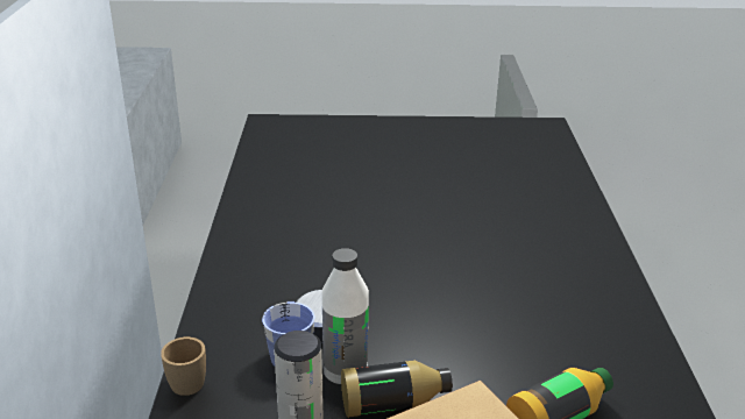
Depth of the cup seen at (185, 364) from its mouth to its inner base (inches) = 2
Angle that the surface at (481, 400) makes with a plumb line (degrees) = 90
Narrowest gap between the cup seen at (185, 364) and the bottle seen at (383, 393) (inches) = 7
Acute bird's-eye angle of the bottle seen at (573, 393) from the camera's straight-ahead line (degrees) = 57
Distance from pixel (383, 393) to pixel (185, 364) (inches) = 10
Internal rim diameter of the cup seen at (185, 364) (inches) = 2
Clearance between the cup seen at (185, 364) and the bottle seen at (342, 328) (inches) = 6
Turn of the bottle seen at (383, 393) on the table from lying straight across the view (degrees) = 11
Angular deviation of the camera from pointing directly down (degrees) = 60
